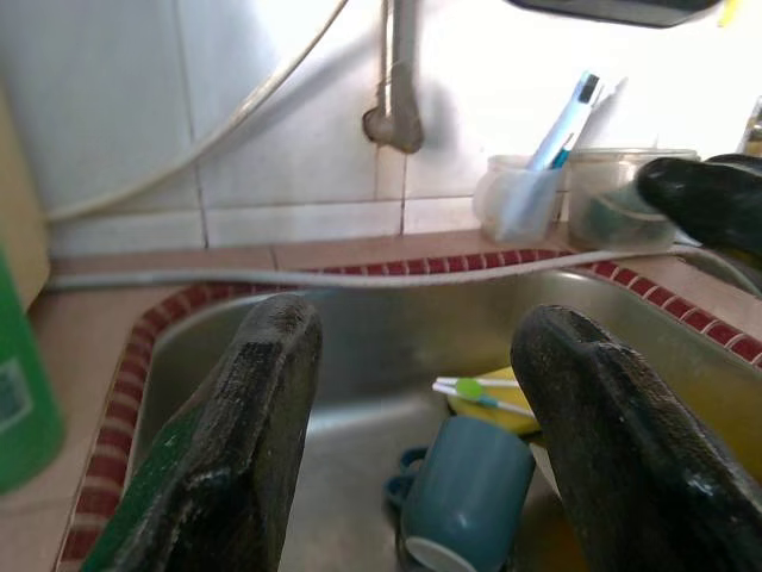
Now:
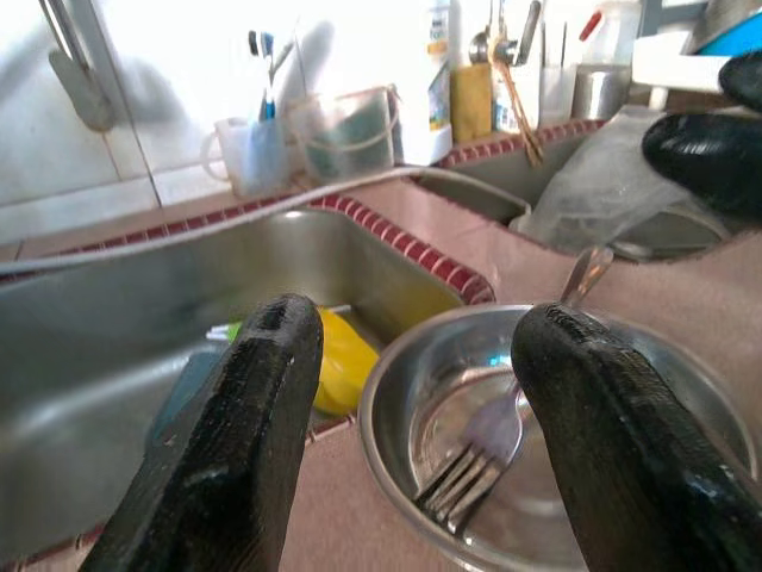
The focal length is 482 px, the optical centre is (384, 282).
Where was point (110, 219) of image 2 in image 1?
[354, 238]
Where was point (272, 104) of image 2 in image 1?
[567, 152]
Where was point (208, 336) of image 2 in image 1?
[435, 387]
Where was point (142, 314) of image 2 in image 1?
[377, 349]
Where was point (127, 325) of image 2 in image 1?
[360, 359]
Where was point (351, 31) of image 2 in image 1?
[636, 86]
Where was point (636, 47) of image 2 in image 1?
out of view
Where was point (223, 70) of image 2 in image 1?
[506, 106]
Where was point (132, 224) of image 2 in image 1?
[383, 250]
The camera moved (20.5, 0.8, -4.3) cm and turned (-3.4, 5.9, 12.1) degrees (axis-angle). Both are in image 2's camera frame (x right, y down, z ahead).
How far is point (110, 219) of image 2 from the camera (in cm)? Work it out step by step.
In image 1: (354, 238)
Lens distortion: small
Corrected for the turn = (354, 238) rotated by (3.4, -5.9, -12.1) degrees = (292, 221)
Shift in x = 292 − 110 = 182 px
Pixels from centre = 292 − 384 = -92 px
Depth = (focal length × move right − pixels from centre × move ahead) ÷ shift = (482 × 20.5 − (-92) × (-4.3)) ÷ 182 = (9881 − 395.6) ÷ 182 = 9485.4 ÷ 182 = 52.1 cm
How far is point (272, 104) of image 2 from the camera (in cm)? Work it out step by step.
In image 1: (567, 152)
Lens distortion: small
Corrected for the turn = (567, 152) rotated by (3.4, -5.9, -12.1) degrees = (482, 95)
Shift in x = 482 − 272 = 210 px
Pixels from centre = 482 − 384 = 98 px
Depth = (focal length × move right − pixels from centre × move ahead) ÷ shift = (482 × 20.5 − 98 × (-4.3)) ÷ 210 = (9881 − (-421.4)) ÷ 210 = 10302.4 ÷ 210 = 49.1 cm
